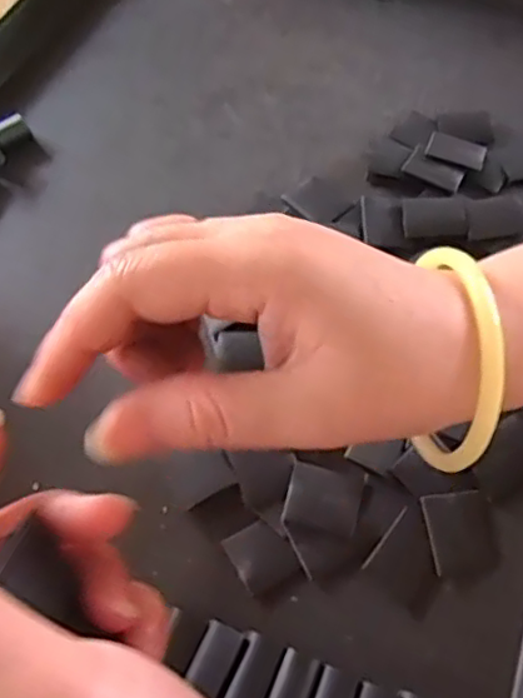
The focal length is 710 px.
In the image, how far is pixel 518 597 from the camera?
0.286 metres

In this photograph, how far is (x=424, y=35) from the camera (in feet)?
1.460

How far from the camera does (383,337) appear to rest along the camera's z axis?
18.8 cm

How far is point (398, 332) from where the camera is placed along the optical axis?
188 mm

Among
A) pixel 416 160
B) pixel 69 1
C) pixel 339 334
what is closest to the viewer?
pixel 339 334

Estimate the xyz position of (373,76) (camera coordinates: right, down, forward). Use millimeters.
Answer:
(70, -170, 428)

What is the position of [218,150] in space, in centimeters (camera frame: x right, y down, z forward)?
(-2.4, -11.5, 40.8)

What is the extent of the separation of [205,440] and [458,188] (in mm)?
248

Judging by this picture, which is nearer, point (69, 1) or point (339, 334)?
point (339, 334)

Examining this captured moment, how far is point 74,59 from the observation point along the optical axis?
0.456 m

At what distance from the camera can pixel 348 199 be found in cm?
38.3

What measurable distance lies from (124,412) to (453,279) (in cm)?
10.1

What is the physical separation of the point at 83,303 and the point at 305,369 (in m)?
0.060

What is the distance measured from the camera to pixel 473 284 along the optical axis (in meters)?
0.207

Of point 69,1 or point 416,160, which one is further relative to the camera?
point 69,1

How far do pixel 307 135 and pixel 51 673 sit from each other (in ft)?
1.064

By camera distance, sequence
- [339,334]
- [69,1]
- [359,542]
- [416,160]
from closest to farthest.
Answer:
[339,334] → [359,542] → [416,160] → [69,1]

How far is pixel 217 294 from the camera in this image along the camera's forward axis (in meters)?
0.186

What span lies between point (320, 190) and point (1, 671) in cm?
29.2

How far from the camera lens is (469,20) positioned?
0.451 m

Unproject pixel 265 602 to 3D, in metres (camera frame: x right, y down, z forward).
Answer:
(0.003, 0.099, 0.293)

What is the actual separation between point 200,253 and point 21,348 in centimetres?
19.9
